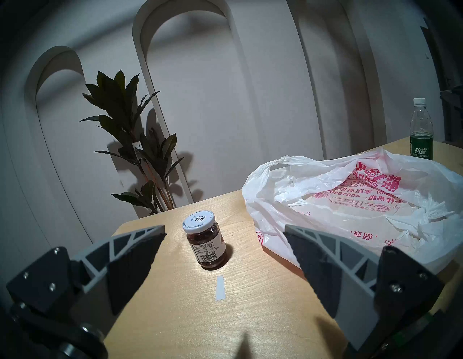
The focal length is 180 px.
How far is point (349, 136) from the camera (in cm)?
173.5
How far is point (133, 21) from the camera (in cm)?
112.5
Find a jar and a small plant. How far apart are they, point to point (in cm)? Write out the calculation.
Jar: at (201, 228), depth ≈ 27.0 cm
Small plant: at (110, 95), depth ≈ 100.2 cm
Offset across the image ≈ 92.8 cm
Depth offset = 100.2 − 27.0 = 73.2 cm
Straight-line distance = √(offset across the image² + depth offset²) = √(92.8² + 73.2²) = 118.2 cm
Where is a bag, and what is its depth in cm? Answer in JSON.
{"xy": [378, 198], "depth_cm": 32.4}
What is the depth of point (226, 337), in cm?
18.1
